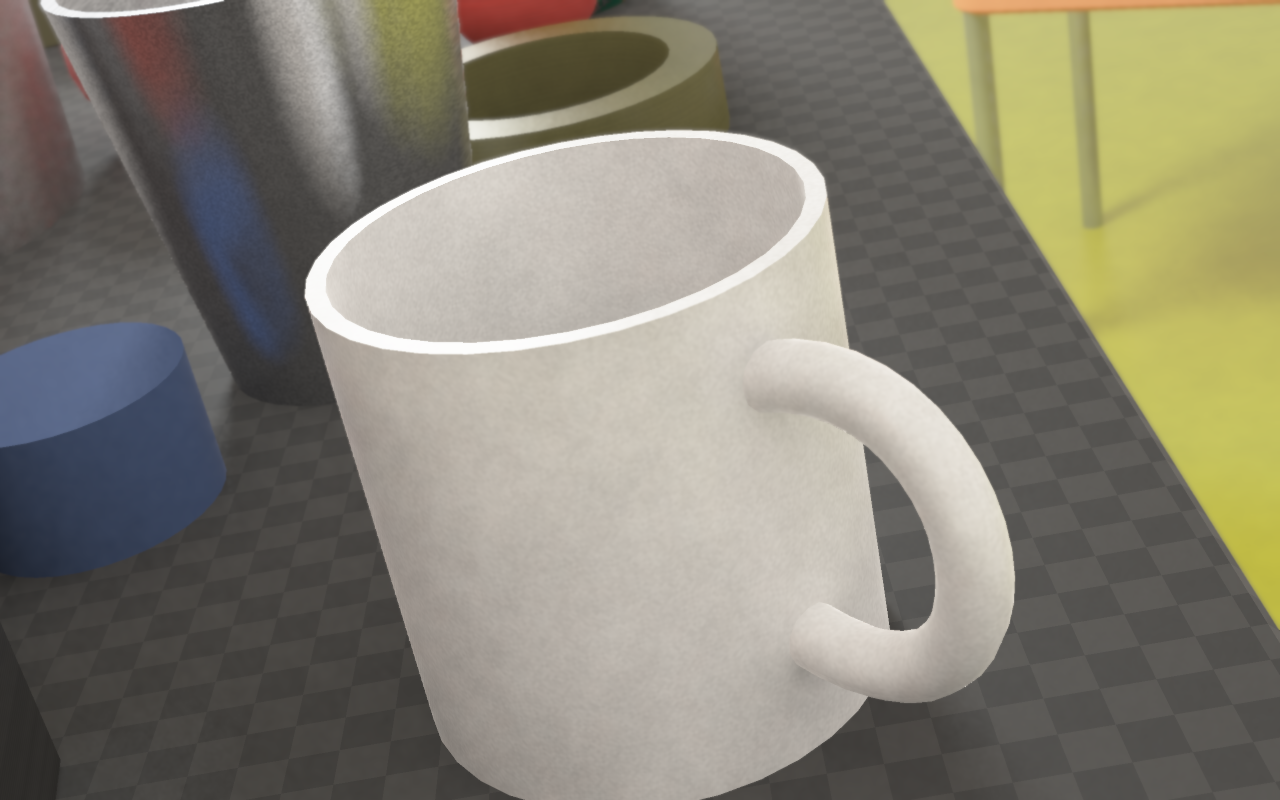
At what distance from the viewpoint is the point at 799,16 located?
1.967 ft

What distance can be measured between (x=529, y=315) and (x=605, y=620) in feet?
0.24

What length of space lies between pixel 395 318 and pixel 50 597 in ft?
0.37

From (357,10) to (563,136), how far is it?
0.12m

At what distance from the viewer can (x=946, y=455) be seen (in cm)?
21.3

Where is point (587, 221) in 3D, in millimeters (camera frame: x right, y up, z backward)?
(-9, 30, -292)

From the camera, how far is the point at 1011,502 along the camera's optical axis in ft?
1.01

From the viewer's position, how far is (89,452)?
340mm

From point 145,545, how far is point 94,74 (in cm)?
9.9

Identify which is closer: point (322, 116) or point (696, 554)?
point (696, 554)

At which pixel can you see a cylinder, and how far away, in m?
[100,448], 0.341 m

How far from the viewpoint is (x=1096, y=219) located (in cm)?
236.9

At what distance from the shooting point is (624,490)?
230mm

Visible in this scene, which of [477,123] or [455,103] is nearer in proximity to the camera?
[455,103]

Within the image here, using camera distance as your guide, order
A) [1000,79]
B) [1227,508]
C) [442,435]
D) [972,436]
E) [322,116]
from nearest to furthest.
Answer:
[442,435] → [972,436] → [322,116] → [1227,508] → [1000,79]

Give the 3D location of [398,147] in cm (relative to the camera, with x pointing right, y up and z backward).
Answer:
(-5.2, 5.4, -37.2)

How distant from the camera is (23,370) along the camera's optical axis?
1.208ft

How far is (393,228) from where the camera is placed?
0.28m
